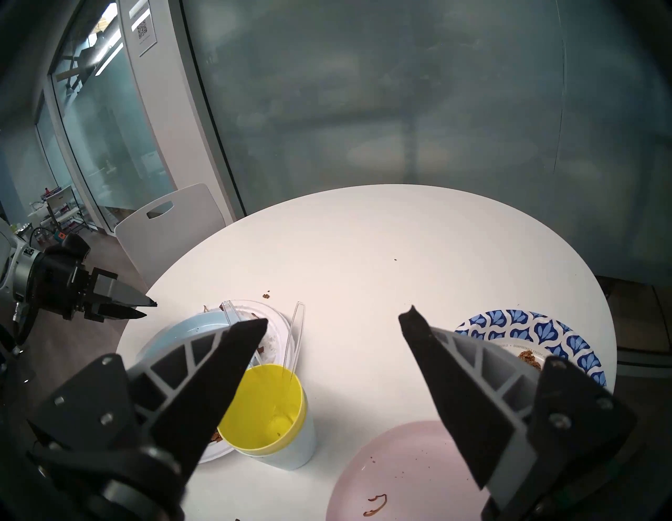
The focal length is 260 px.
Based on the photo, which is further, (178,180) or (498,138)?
(178,180)

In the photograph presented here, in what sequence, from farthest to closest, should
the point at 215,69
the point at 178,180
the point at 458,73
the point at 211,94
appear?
the point at 178,180 → the point at 211,94 → the point at 215,69 → the point at 458,73

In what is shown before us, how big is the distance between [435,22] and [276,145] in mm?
736

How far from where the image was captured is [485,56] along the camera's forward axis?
572 millimetres

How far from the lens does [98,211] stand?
3.12 m

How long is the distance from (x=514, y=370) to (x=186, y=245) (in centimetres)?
123.1

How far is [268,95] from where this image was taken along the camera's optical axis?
95.4 cm

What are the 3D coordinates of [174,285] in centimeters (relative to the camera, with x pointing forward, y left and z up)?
(54.7, 35.6, -6.9)

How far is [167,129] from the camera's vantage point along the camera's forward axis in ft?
4.07

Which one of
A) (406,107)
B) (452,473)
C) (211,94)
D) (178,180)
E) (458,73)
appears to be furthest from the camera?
(178,180)

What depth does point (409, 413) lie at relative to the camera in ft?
0.85

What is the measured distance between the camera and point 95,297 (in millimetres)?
265

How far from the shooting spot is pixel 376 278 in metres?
0.45

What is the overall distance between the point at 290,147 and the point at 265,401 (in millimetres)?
1012

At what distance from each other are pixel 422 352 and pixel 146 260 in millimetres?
1144

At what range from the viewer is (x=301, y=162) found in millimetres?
1071

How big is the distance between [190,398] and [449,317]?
14.16 inches

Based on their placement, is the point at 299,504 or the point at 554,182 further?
the point at 554,182

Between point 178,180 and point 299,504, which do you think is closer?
point 299,504

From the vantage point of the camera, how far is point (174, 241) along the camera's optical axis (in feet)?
3.40

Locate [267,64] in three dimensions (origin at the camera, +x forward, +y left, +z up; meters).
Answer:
(0.880, 0.244, 0.713)

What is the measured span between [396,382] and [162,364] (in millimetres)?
280

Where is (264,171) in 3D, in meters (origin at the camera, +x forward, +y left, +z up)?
(1.188, 0.323, 0.394)
